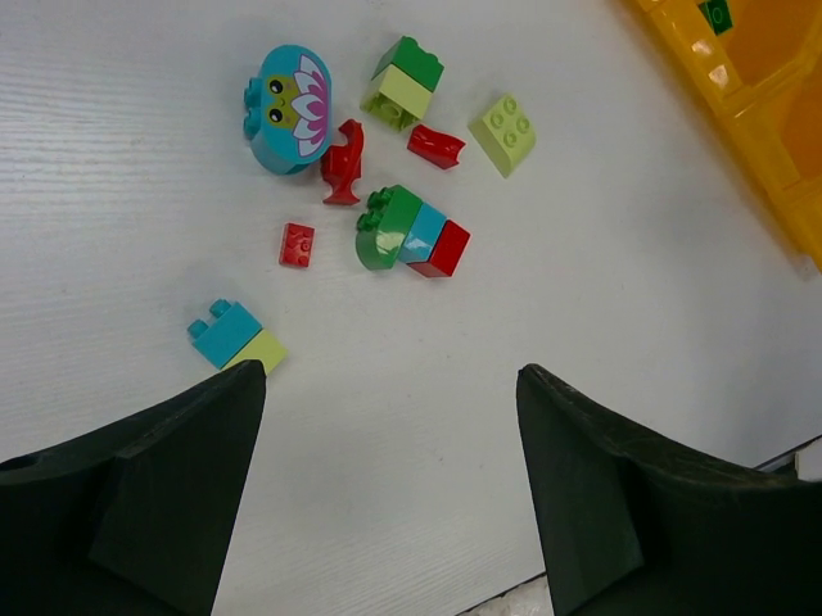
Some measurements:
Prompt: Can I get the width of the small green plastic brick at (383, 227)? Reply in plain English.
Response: The width across the small green plastic brick at (383, 227) works out to 0.031 m.

